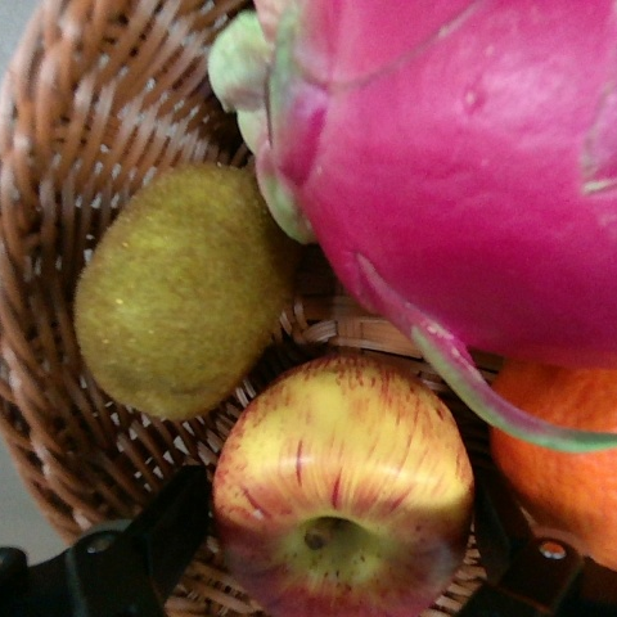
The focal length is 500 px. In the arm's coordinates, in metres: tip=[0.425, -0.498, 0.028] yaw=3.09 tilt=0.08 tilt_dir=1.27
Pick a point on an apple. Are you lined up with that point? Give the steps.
Apple: at (343, 486)
Going straight down, the gripper lands at: (341, 502)
Error right in the picture: about 0.005 m
Error up in the picture: about 0.029 m
Picture right, in the arm's axes = (cos(yaw), sin(yaw)) = (cos(3.09), sin(3.09)) = (-0.999, 0.052)
Picture up, in the arm's axes = (-sin(yaw), cos(yaw)) = (-0.052, -0.999)
Move = error right * picture right + error up * picture up = 0.005 * (-0.999, 0.052) + 0.029 * (-0.052, -0.999) = (-0.007, -0.029) m
Goal = tip + move = (0.425, -0.498) + (-0.007, -0.029) = (0.418, -0.527) m
Distance to move = sqrt((-0.007)^2 + (-0.029)^2) = 0.030 m
Lined up (within 0.02 m)? 0.030 >= 0.02, so no
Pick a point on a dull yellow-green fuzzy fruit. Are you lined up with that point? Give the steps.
Dull yellow-green fuzzy fruit: at (183, 289)
Going straight down, the gripper lands at: (341, 502)
Error right in the picture: about -0.028 m
Error up in the picture: about 0.076 m
Picture right, in the arm's axes = (cos(yaw), sin(yaw)) = (cos(3.09), sin(3.09)) = (-0.999, 0.052)
Picture up, in the arm's axes = (-sin(yaw), cos(yaw)) = (-0.052, -0.999)
Move = error right * picture right + error up * picture up = -0.028 * (-0.999, 0.052) + 0.076 * (-0.052, -0.999) = (0.024, -0.077) m
Goal = tip + move = (0.425, -0.498) + (0.024, -0.077) = (0.449, -0.575) m
Distance to move = sqrt(0.024^2 + (-0.077)^2) = 0.081 m
Lined up (within 0.02 m)? 0.081 >= 0.02, so no
